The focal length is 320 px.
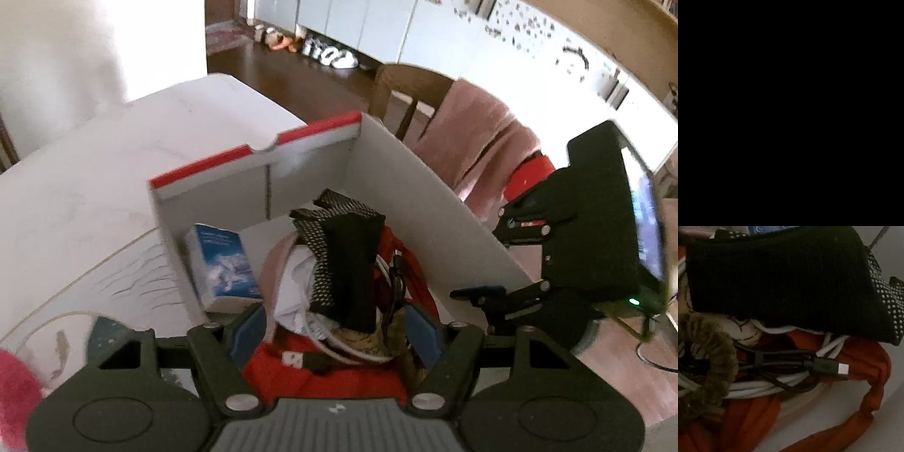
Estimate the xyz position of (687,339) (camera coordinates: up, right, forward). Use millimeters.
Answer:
(1, -44, 133)

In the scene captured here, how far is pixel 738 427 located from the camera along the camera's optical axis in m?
0.16

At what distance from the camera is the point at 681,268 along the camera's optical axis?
6.22 inches

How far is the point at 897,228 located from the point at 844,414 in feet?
0.45

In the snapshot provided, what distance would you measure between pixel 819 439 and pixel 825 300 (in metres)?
0.08

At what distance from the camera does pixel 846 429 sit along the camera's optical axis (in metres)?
0.18

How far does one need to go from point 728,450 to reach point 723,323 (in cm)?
6.6

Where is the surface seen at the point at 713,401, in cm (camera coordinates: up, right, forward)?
(-2.6, -3.5, 13.7)

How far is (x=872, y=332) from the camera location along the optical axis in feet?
0.55

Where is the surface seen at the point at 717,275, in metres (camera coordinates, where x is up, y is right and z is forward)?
(0.031, -0.035, 0.147)

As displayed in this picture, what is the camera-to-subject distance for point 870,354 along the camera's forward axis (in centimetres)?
18.2

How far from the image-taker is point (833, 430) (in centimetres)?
18.7

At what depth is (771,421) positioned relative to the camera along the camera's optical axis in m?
0.16

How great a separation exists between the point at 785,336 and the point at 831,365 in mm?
28

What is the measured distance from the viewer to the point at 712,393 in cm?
13.5

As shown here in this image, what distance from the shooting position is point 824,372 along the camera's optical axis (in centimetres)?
16.2
